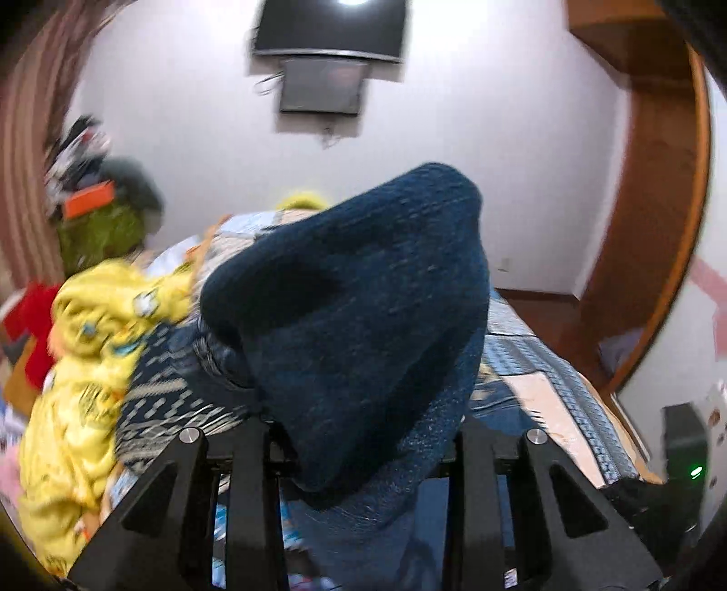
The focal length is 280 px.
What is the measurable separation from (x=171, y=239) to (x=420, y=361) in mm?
1722

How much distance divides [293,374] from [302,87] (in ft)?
4.348

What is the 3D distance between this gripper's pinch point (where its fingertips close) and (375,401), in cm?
6.4

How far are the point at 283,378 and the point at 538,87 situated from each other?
1864 mm

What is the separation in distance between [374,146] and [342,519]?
4.585ft

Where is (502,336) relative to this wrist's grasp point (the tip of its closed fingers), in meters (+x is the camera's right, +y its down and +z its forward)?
(0.302, 0.058, 0.421)

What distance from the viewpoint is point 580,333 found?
1.559 m

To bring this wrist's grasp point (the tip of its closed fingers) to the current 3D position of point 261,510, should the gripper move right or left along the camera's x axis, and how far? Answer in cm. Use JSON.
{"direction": "left", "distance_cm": 2.2}

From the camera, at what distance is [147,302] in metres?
0.354

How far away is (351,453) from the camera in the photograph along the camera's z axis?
0.231 feet

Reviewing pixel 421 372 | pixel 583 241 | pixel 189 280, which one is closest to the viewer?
pixel 421 372

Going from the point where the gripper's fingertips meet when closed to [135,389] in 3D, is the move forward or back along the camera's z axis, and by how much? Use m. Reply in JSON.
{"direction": "forward", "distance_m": 0.118}

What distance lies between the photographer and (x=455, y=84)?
1.058m

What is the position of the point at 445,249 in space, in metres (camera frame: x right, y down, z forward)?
(0.019, -0.010, 0.062)

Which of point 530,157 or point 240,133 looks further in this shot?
point 530,157

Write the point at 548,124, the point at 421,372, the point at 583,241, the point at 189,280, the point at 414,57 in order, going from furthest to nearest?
the point at 583,241, the point at 548,124, the point at 414,57, the point at 189,280, the point at 421,372

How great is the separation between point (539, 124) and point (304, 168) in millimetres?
1368

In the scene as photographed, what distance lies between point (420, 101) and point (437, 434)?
1.447 metres

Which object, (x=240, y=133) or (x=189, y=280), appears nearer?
(x=189, y=280)

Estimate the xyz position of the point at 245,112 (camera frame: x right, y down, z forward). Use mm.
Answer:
(-575, -873, 1049)

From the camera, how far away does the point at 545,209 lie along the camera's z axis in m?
1.461

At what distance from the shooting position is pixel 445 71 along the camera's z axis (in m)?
1.015

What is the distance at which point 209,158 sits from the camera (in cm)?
113.9

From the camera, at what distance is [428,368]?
68mm

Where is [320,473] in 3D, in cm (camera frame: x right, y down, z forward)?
(-1.3, 5.4, 7.0)

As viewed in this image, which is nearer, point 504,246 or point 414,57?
point 414,57

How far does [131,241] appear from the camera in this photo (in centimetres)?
113.0
